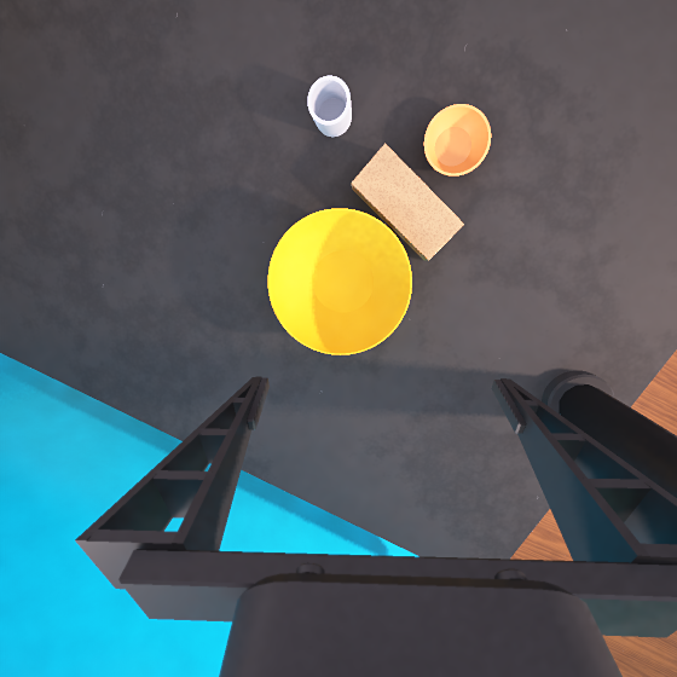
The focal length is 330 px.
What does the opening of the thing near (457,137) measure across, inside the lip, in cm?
7.4 centimetres

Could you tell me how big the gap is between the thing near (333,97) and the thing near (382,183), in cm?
5.6 centimetres

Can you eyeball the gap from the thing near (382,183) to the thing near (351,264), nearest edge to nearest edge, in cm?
1.4 centimetres

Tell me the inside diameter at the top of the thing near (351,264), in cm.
18.1 centimetres

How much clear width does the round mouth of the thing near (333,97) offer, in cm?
4.3 centimetres

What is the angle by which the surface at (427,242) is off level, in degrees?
0°

